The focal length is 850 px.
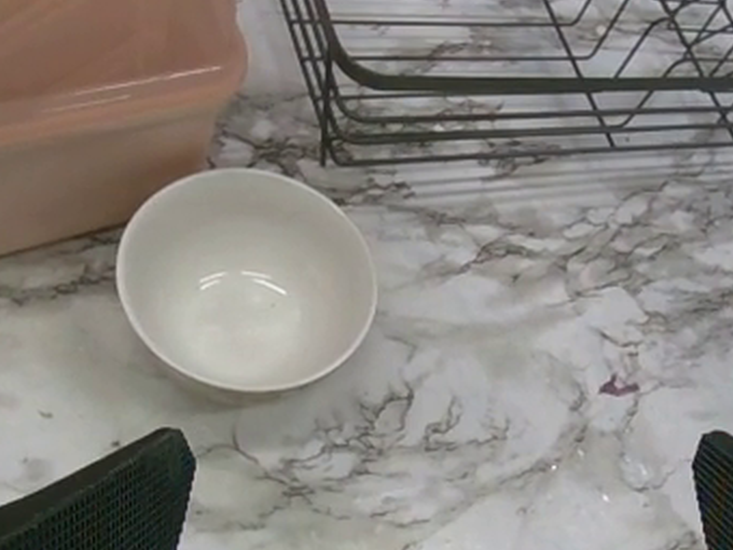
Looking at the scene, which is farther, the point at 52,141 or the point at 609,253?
the point at 609,253

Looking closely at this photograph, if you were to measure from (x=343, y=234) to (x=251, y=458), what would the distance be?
0.116 metres

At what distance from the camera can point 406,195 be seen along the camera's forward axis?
1.682 feet

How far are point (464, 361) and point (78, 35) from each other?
24.6cm

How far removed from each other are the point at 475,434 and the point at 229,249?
0.520 ft

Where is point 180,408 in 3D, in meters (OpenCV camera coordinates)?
(-0.088, 0.065, 0.414)

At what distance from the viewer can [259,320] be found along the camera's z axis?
44.7cm

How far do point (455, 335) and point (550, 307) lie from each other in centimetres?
6.7

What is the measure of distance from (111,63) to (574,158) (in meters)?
0.321

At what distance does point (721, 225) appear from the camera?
1.859 ft

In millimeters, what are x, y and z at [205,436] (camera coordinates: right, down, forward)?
(-75, 78, 410)

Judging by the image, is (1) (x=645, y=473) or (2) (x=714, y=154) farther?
(2) (x=714, y=154)

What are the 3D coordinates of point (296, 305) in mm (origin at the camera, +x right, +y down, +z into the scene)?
(-35, 16, 451)

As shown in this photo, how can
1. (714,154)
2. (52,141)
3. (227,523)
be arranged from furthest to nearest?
(714,154) > (227,523) > (52,141)

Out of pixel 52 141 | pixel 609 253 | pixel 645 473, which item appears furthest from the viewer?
pixel 609 253

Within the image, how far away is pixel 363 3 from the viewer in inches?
23.12

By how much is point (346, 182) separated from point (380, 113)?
62 mm

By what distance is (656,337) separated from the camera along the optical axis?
504 millimetres

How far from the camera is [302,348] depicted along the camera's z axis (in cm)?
44.0

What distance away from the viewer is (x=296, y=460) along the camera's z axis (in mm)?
413

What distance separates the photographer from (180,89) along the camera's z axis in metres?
0.366

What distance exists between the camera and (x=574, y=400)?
46.7 cm

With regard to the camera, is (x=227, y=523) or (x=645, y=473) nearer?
(x=227, y=523)
